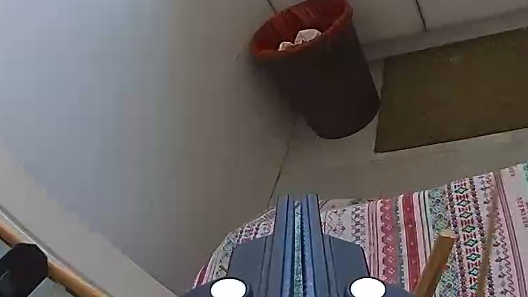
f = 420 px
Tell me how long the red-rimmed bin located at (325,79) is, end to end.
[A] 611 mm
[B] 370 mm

B

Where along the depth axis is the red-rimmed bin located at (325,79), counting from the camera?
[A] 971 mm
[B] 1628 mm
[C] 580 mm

A

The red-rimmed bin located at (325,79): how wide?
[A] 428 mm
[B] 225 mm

B

